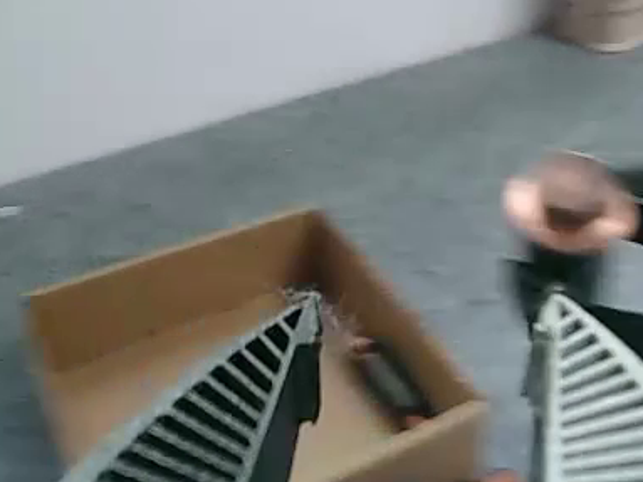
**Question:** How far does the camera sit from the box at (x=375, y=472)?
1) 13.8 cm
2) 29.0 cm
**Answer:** 2)

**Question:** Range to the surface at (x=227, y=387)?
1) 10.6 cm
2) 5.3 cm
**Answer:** 1)

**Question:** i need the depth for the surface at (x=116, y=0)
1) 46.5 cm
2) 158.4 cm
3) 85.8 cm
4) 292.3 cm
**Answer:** 1)

